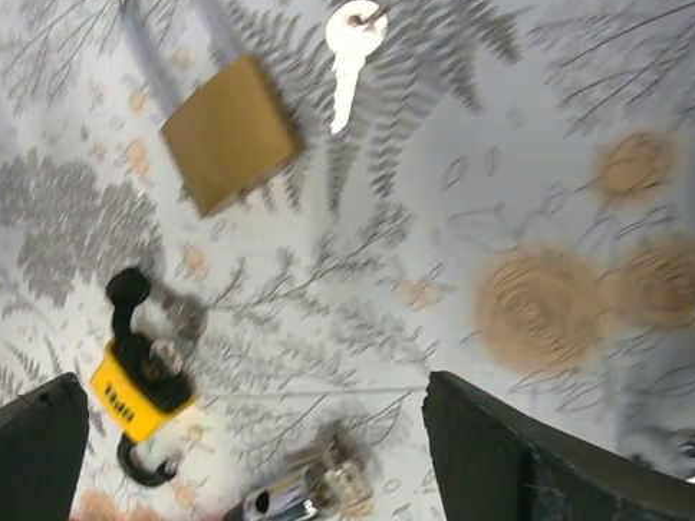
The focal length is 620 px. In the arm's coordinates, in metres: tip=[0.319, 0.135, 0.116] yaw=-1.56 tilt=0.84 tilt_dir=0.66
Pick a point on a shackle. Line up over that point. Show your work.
Shackle: pixel (229, 48)
Going straight down, the gripper lands at: (422, 298)
Error right in the picture ~ -0.089 m
Error up in the picture ~ 0.098 m
Picture right, in the arm's axes = (cos(yaw), sin(yaw)) = (cos(-1.56), sin(-1.56)) = (0.011, -1.000)
Picture up, in the arm's axes = (-sin(yaw), cos(yaw)) = (1.000, 0.011)
Move = error right * picture right + error up * picture up = -0.089 * (0.011, -1.000) + 0.098 * (1.000, 0.011) = (0.097, 0.090) m
Target = tip + move = (0.319, 0.135) + (0.097, 0.090) = (0.416, 0.225) m
Distance to move = sqrt(0.097**2 + 0.090**2) = 0.132 m
Lined up before the move (within 0.02 m)? 0.132 >= 0.02, so no
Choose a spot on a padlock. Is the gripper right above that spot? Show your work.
Padlock: pixel (229, 134)
Going straight down, the gripper lands at: (422, 298)
Error right in the picture ~ -0.077 m
Error up in the picture ~ 0.062 m
Picture right, in the arm's axes = (cos(yaw), sin(yaw)) = (cos(-1.56), sin(-1.56)) = (0.011, -1.000)
Picture up, in the arm's axes = (-sin(yaw), cos(yaw)) = (1.000, 0.011)
Move = error right * picture right + error up * picture up = -0.077 * (0.011, -1.000) + 0.062 * (1.000, 0.011) = (0.061, 0.078) m
Target = tip + move = (0.319, 0.135) + (0.061, 0.078) = (0.380, 0.213) m
Distance to move = sqrt(0.061**2 + 0.078**2) = 0.099 m
Lined up (within 0.02 m)? 0.099 >= 0.02, so no
